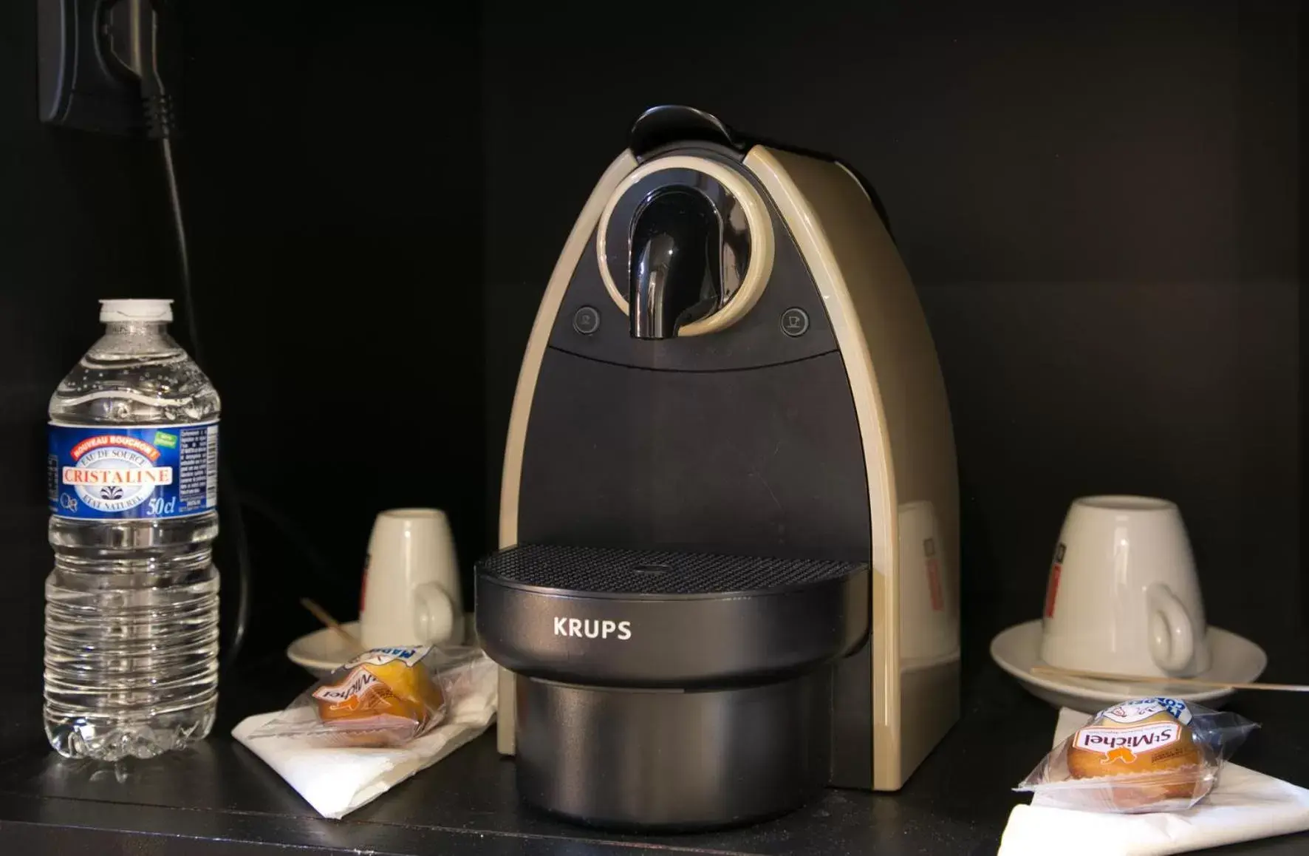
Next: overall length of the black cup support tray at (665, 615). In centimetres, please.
14.1 centimetres
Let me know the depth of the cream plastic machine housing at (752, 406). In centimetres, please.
85.3 centimetres
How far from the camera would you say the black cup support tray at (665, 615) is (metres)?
0.775 metres
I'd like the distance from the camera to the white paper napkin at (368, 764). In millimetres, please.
838 millimetres
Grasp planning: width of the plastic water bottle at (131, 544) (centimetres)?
6.6 centimetres
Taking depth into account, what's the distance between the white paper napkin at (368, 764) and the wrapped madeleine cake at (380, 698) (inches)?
2.0 inches
